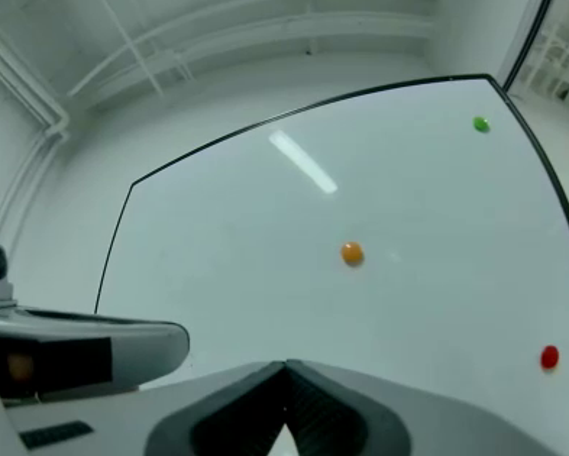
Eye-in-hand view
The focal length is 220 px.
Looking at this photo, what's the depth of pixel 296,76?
1.66 meters

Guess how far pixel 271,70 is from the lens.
1.75 meters

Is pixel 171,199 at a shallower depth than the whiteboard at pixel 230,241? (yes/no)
no

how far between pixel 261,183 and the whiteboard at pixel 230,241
0.14 meters

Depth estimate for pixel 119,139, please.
1.75 meters

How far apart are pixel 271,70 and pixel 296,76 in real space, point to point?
0.27 meters

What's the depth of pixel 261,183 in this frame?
0.46 meters

